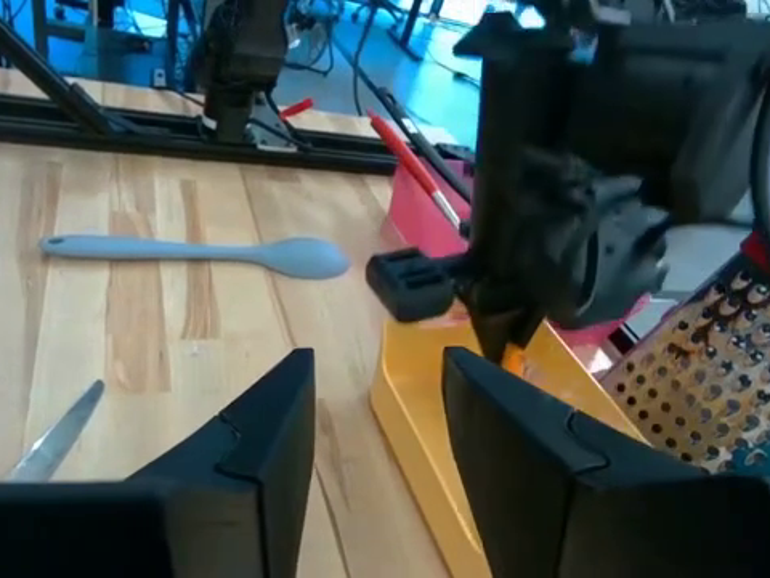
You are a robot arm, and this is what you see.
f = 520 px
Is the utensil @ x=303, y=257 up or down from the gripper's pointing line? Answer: down
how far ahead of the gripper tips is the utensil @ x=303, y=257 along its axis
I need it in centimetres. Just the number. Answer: 39.2
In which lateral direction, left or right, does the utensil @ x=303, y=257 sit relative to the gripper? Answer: left
